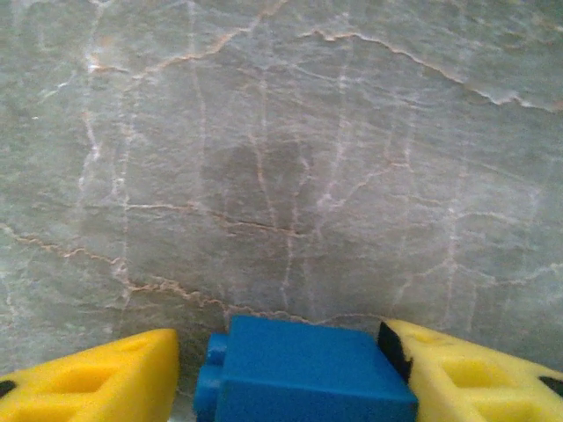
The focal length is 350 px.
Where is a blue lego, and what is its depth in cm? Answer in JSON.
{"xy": [308, 378], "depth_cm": 6.8}
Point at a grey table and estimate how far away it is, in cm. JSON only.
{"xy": [264, 132], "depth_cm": 9.1}
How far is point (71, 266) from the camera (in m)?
0.091
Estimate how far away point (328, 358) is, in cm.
7.6
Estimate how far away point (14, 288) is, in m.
0.090
